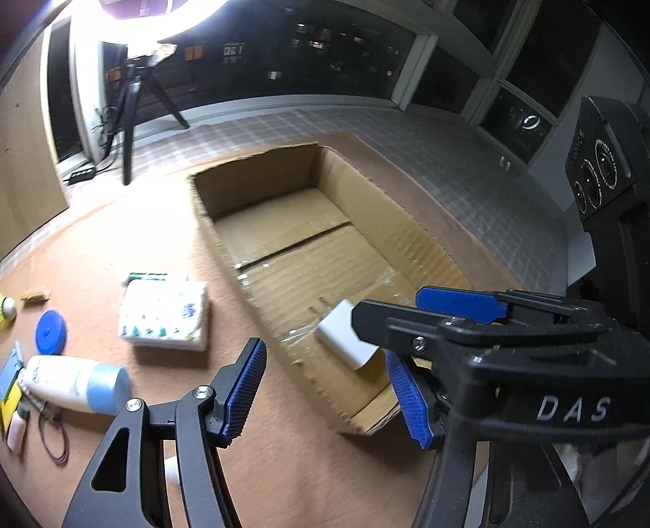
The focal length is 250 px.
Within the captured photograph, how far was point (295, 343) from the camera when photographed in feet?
0.666

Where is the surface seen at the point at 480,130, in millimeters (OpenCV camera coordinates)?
(894, -849, 1065)

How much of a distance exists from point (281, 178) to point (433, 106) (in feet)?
3.442

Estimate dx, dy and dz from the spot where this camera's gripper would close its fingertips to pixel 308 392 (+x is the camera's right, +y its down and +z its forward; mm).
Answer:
(-13, 50, 39)

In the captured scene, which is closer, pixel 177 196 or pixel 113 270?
pixel 113 270

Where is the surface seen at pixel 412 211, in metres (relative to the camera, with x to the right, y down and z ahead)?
(0.131, -0.098, 0.355)

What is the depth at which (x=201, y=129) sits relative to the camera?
37.5 cm

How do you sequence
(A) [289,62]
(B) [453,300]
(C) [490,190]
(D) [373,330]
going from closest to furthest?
(D) [373,330], (B) [453,300], (A) [289,62], (C) [490,190]

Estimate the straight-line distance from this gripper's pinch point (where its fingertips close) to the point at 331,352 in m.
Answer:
0.080

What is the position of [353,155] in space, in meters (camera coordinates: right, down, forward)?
(0.048, -0.216, 0.407)

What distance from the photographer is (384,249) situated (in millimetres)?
276

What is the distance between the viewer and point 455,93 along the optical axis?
87.7cm

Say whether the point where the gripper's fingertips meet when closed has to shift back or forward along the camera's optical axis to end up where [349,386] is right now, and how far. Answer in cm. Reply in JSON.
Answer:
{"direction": "forward", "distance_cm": 6.1}

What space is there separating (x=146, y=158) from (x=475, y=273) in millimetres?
551

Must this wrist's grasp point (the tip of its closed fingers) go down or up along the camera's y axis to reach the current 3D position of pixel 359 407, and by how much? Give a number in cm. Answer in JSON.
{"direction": "down", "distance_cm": 7.3}

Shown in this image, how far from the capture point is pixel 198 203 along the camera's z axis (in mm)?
181

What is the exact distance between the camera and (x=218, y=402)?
70mm

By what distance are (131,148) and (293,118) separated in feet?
1.135

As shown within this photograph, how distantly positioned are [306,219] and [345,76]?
574mm

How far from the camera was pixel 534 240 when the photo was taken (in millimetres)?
471

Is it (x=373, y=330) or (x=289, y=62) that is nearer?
(x=373, y=330)

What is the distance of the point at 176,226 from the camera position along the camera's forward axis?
0.795 ft

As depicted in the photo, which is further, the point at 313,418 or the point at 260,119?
the point at 260,119

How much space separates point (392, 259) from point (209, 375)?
219mm

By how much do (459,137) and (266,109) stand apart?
2.385 ft

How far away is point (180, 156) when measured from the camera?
1.045 feet

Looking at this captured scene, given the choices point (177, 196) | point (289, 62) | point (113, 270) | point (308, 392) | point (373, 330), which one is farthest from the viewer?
point (289, 62)
